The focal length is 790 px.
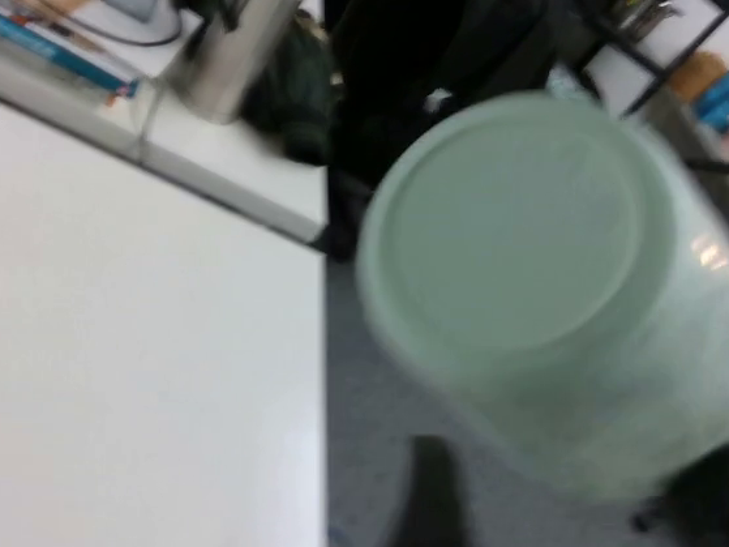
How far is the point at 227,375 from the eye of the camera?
0.642 metres

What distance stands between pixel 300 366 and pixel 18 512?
285mm

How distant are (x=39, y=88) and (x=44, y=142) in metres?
0.050

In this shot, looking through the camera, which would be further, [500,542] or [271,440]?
[500,542]

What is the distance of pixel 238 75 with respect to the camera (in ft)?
2.782

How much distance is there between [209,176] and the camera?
0.804m

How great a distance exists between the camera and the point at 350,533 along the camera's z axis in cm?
148.3

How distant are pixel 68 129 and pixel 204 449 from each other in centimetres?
35.3

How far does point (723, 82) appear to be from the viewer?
8.424 ft

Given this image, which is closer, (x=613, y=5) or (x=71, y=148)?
(x=71, y=148)

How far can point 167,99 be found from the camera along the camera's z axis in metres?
0.843

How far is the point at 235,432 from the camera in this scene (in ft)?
1.986

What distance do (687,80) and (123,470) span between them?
2.549m

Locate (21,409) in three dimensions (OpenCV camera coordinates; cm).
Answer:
(-22.6, 9.0, 51.4)

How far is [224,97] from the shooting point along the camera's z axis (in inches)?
33.88

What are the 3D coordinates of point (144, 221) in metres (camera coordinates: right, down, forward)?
(-0.202, -0.048, 0.719)

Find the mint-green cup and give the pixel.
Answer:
[528,274]

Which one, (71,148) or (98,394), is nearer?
(98,394)
